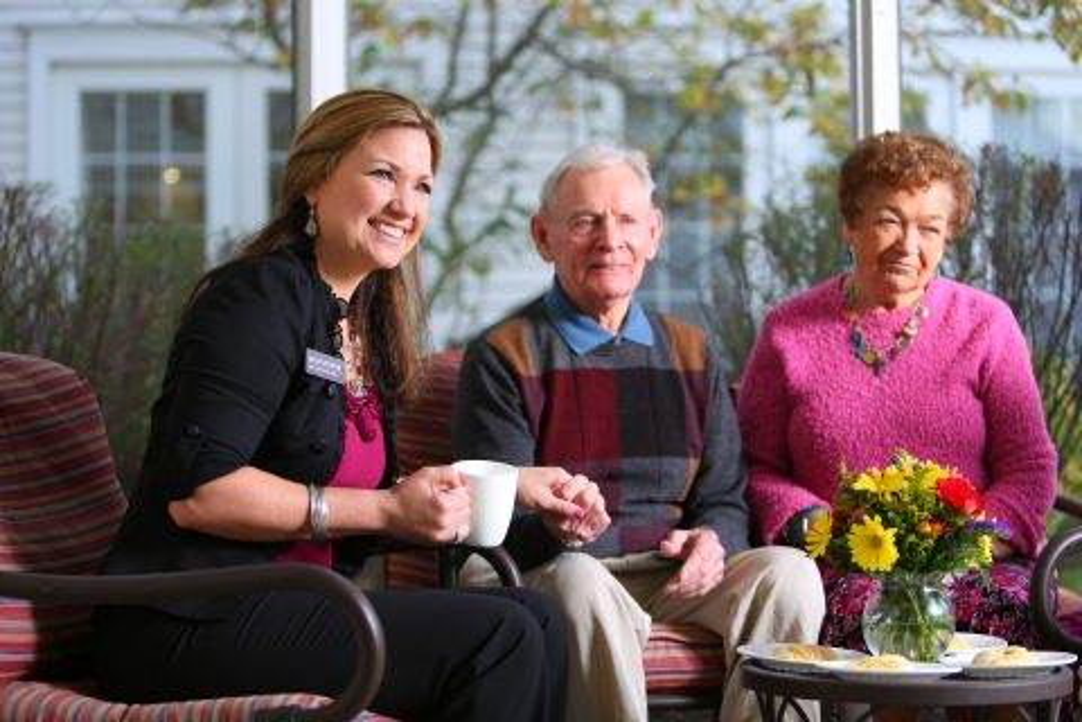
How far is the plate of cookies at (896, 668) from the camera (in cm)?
338.1
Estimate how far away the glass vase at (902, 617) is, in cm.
349.6
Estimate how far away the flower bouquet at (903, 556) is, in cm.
347.9
